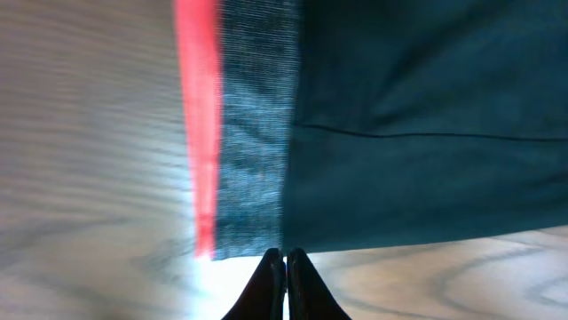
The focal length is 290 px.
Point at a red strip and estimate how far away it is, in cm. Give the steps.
Position in the image: (204, 137)
Edge pixels: (186, 129), (219, 127)
Size in the image = √((219 - 186)² + (129 - 127)²) = 33 px
True size ≈ 1.7 cm
Distance = focal length · true size / size in the image = 290 · 1.7 / 33 = 14.9 cm
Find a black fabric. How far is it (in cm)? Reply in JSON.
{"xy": [429, 159], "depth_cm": 17.9}
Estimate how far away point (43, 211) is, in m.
0.160
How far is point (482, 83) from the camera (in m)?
0.165
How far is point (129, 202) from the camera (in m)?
0.164
